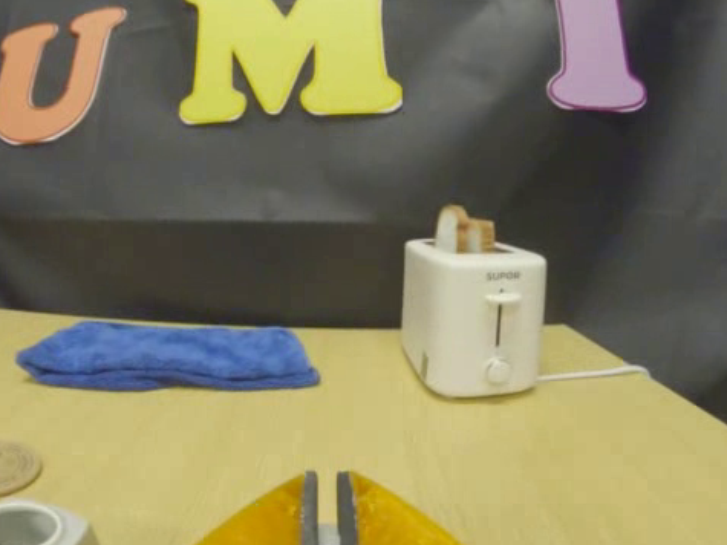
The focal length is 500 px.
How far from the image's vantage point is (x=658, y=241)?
26.90 inches

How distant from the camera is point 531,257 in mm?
514

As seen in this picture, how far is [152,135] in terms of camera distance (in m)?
0.790

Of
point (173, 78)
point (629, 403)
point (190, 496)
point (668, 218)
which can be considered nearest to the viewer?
point (190, 496)

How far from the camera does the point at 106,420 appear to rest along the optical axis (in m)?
0.442

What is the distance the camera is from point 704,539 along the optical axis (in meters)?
0.234

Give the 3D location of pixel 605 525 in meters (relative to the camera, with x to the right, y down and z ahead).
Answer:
(0.171, 0.192, 0.276)

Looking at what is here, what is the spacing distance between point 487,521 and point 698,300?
608mm

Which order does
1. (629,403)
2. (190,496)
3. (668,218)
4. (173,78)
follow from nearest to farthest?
(190,496)
(629,403)
(668,218)
(173,78)

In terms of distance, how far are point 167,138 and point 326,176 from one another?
290 millimetres

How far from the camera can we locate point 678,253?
677mm

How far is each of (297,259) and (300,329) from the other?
0.435 feet

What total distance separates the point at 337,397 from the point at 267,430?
113 millimetres

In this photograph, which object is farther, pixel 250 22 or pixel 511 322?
pixel 250 22

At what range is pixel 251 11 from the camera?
0.735 metres

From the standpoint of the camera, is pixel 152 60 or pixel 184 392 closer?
pixel 184 392

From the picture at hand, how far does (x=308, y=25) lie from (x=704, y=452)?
2.734 ft

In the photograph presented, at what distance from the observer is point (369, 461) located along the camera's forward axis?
15.62 inches

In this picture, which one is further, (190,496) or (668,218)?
(668,218)

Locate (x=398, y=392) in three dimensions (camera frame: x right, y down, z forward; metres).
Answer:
(0.042, 0.153, 0.559)

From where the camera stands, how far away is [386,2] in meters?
0.699

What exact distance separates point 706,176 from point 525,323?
1.488 ft

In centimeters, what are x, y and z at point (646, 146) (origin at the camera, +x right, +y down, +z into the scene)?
(43.1, -21.9, 66.1)
